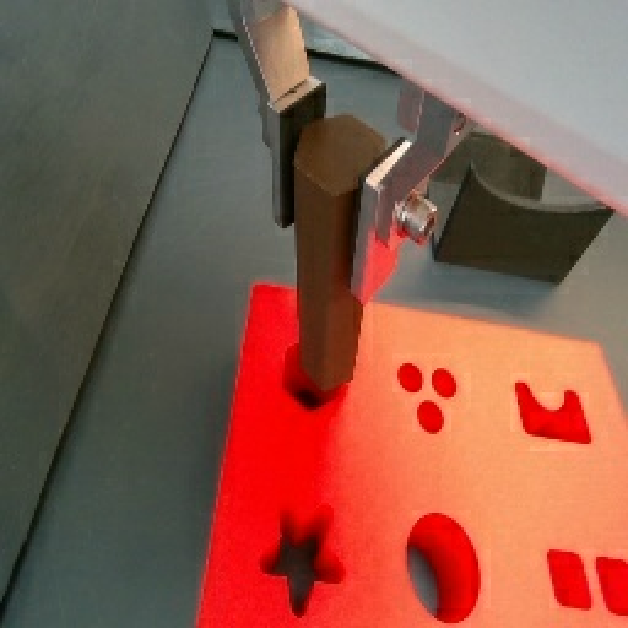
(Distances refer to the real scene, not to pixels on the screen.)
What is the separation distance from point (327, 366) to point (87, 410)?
165mm

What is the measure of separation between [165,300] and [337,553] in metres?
0.187

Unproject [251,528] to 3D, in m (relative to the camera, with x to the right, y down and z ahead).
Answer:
(-0.025, 0.073, 0.176)

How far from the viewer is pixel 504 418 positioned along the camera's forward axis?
0.217 meters

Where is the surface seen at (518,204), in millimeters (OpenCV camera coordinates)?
(163, -65, 293)

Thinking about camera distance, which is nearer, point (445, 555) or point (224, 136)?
point (445, 555)

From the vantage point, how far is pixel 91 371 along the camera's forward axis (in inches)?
10.05

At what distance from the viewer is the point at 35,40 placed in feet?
0.857

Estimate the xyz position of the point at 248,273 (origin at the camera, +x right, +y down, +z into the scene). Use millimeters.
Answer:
(-46, -26, 307)

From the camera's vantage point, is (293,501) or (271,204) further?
(271,204)

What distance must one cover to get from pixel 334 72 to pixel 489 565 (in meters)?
0.420

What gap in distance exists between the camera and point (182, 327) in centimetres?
27.8

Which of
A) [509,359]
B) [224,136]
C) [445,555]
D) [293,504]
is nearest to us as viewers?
[293,504]

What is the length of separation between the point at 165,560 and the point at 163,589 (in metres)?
0.011

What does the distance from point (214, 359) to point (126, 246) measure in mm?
98

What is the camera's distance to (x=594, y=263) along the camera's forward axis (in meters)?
0.360

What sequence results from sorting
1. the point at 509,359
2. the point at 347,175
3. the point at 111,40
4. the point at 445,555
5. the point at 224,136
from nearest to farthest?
1. the point at 347,175
2. the point at 445,555
3. the point at 509,359
4. the point at 111,40
5. the point at 224,136

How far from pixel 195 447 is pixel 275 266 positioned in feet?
0.414

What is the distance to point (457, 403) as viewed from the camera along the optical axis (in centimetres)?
21.8

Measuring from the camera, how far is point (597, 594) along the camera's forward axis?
0.180m

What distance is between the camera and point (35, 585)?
0.199 meters

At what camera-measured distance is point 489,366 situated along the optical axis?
0.232 meters
